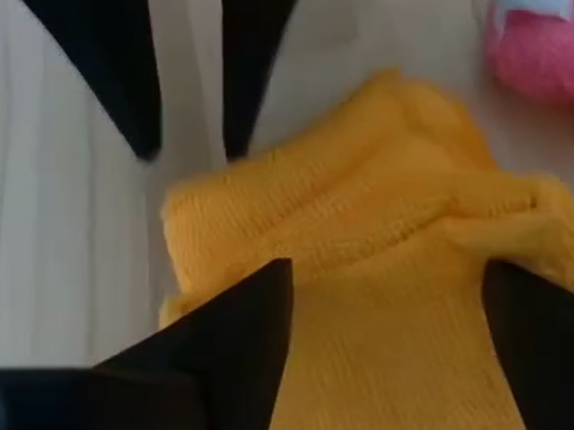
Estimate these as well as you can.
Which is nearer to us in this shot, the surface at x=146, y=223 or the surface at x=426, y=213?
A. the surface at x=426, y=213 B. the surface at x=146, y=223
A.
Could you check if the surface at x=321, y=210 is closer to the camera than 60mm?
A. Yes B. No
B.
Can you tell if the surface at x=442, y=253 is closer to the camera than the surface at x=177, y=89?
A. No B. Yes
B.
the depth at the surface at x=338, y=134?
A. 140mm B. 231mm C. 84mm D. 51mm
A.
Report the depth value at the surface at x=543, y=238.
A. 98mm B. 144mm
A.
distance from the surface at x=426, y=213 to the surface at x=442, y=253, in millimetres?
11mm.
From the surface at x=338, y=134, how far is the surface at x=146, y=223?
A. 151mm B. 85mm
B.
